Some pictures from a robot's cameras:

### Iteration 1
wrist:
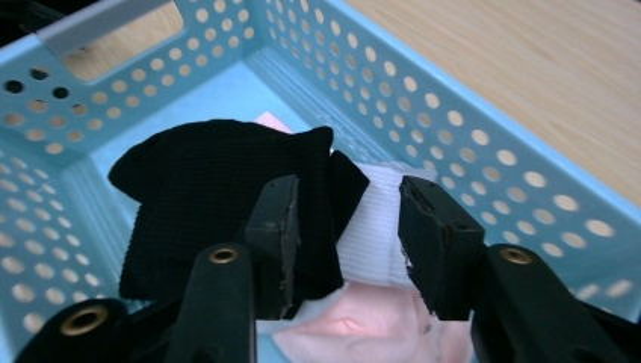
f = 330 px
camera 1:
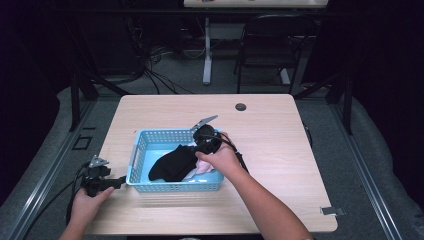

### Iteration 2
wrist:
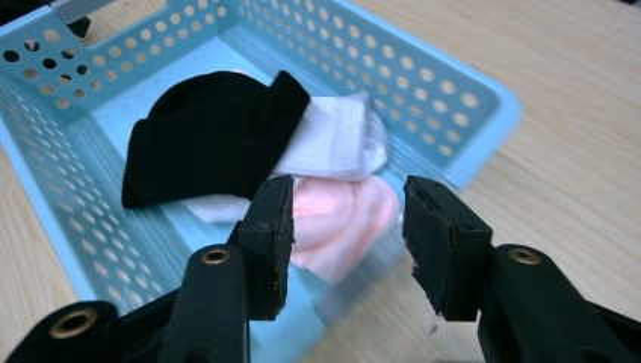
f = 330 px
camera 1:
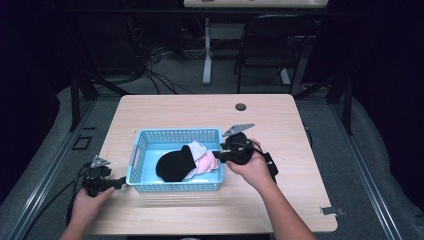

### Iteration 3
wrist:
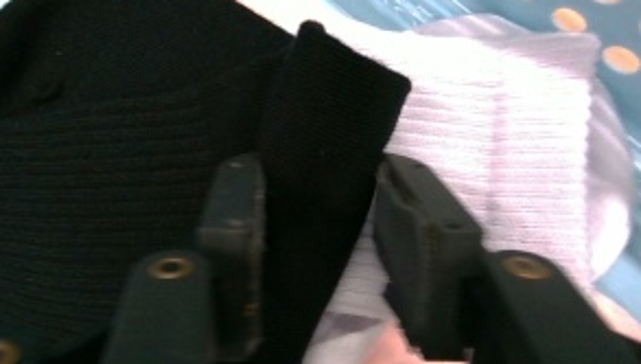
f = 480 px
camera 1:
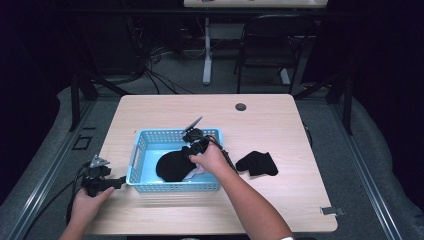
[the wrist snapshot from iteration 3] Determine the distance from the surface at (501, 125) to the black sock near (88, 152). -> About 9 centimeters, straight-line.
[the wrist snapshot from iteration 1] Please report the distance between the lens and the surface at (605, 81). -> The surface at (605, 81) sits about 25 centimeters away.
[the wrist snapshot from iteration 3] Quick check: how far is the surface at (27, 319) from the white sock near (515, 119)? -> Estimated: 12 centimeters.
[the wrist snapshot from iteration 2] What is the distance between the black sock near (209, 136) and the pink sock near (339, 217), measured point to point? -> About 11 centimeters apart.
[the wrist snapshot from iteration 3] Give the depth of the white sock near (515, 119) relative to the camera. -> It's about 11 centimeters away.
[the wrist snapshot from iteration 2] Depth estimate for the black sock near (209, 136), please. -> Roughly 23 centimeters.
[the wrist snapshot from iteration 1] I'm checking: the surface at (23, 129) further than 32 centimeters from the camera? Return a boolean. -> False
